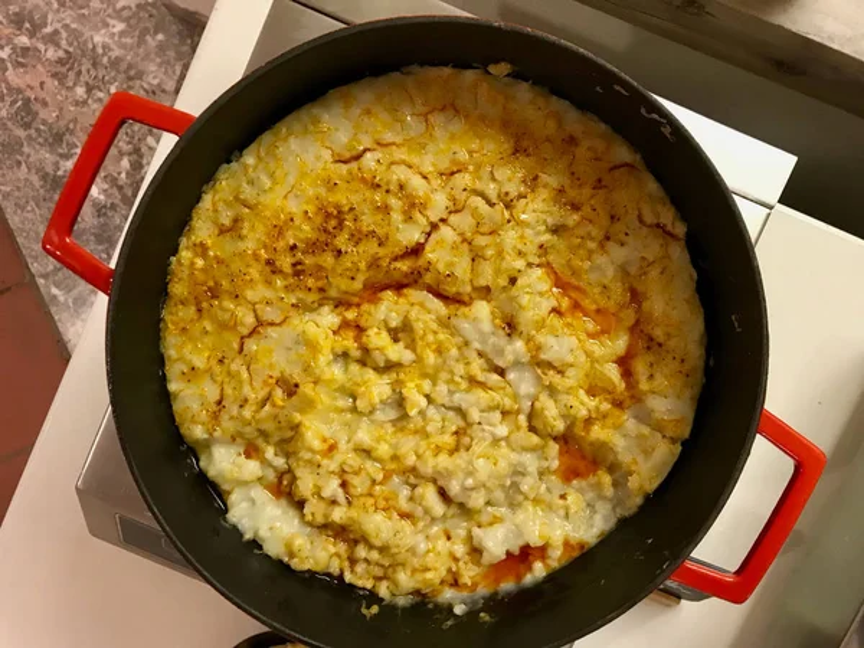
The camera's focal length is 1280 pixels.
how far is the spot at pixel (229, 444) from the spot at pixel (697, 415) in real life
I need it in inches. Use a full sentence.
A string stretched from the spot at pixel (697, 415) to the spot at pixel (229, 444) would measure 8.7 in.

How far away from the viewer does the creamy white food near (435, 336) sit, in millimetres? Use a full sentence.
The creamy white food near (435, 336) is at a depth of 594 mm.

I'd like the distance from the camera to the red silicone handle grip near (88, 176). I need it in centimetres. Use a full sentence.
In this image, the depth of the red silicone handle grip near (88, 176) is roughly 54.5 cm.

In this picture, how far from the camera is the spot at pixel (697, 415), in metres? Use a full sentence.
Along the camera's viewing axis, the spot at pixel (697, 415) is 0.610 m out.

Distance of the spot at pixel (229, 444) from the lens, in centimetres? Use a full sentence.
The z-distance from the camera to the spot at pixel (229, 444) is 59.4 cm.

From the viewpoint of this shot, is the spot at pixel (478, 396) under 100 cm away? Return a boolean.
true

